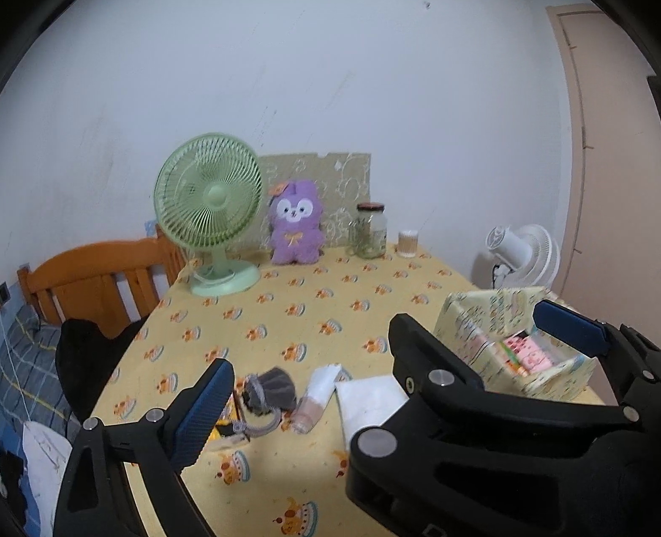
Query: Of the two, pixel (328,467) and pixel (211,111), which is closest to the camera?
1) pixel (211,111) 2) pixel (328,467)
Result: 2
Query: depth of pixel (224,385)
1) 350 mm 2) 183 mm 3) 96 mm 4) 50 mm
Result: 3
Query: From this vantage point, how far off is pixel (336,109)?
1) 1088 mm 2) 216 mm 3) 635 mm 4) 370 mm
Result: 3
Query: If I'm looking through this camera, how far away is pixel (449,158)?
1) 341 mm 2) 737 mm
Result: 2
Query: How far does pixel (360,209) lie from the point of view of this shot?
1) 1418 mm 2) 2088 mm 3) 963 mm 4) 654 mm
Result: 4
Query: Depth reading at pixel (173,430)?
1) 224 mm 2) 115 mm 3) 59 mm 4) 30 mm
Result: 3
